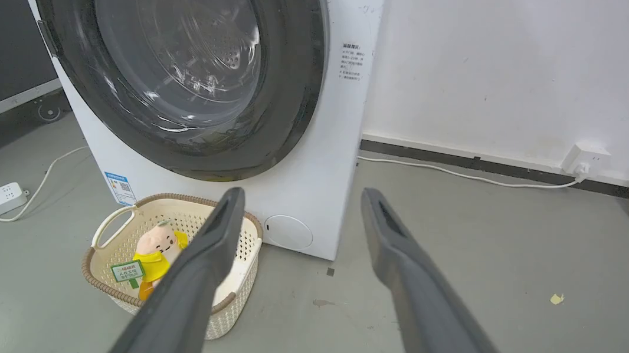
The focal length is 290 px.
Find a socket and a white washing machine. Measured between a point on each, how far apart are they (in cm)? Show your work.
Socket: at (592, 154), depth ≈ 82.2 cm
White washing machine: at (214, 59), depth ≈ 50.0 cm
Offset in the image plane ≈ 103.0 cm
Depth offset = 82.2 − 50.0 = 32.2 cm
Total distance = √(offset in the image plane² + depth offset²) = √(103.0² + 32.2²) = 107.9 cm
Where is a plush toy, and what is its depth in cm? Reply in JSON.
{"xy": [161, 243], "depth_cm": 54.5}
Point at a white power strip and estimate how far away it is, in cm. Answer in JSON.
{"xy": [4, 197], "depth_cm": 80.4}
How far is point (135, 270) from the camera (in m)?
0.52
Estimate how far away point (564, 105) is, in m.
0.80
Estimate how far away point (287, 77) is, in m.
0.39
